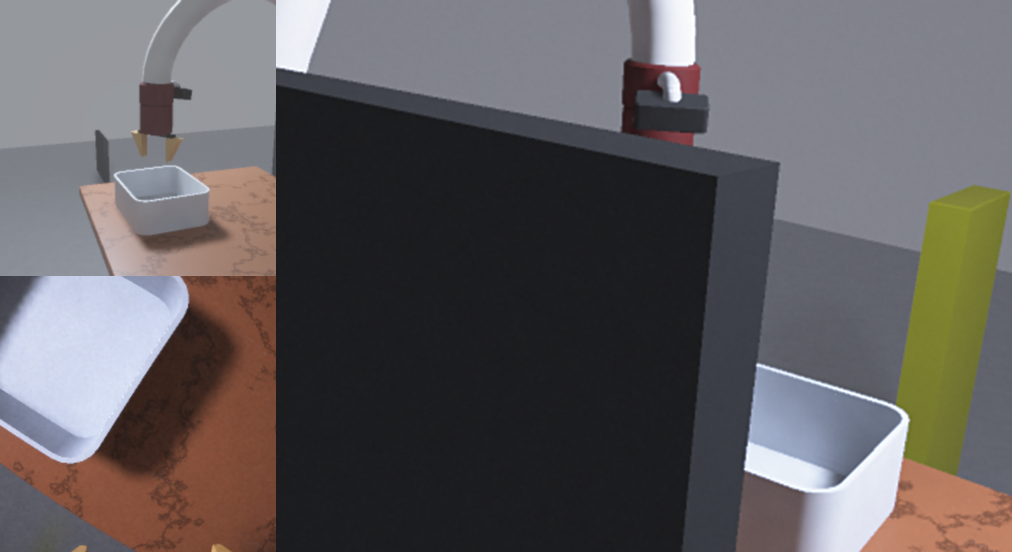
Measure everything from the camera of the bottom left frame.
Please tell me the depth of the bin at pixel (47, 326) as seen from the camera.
Maybe 29.3 cm.
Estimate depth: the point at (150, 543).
Close to 33.5 cm.
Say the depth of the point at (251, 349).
Somewhere near 30.4 cm.
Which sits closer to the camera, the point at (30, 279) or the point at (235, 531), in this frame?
the point at (30, 279)
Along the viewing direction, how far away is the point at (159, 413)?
I'd say 31.2 cm.
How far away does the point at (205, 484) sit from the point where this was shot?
Close to 32.5 cm.
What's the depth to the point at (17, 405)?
The depth is 28.6 cm.
